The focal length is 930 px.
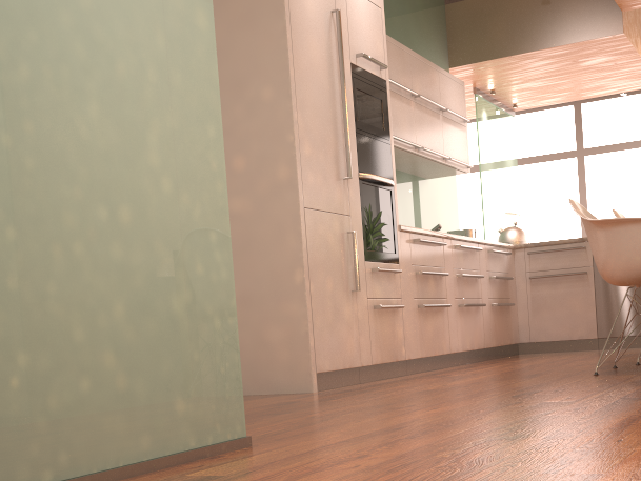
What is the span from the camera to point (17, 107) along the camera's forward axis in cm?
186

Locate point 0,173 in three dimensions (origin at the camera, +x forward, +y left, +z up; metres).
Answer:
(1.80, 0.60, 0.12)

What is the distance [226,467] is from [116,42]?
3.18 ft

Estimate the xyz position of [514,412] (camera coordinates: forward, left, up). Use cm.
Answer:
(279, -59, -52)

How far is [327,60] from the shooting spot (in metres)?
4.99

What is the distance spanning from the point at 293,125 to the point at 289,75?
9.5 inches

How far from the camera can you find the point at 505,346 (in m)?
7.25

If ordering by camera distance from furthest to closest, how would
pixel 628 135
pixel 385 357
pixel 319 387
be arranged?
pixel 628 135 > pixel 385 357 > pixel 319 387

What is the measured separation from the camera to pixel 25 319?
5.91ft

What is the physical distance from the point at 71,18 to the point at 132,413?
0.84 m

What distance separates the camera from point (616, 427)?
2.21 meters

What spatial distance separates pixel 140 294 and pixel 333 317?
2670 millimetres

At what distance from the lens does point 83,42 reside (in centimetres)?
206

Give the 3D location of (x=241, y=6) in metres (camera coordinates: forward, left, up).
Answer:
(4.77, 0.38, 1.13)

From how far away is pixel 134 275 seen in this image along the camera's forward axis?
6.88 feet

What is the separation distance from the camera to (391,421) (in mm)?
2782

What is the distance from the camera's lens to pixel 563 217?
12560mm

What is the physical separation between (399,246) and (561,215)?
7.55m

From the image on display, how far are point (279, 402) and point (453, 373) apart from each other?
5.54 feet

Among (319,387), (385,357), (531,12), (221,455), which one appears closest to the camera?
(221,455)

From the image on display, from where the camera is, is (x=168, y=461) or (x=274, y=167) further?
(x=274, y=167)

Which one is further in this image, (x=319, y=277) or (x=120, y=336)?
(x=319, y=277)

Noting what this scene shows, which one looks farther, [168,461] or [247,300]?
[247,300]
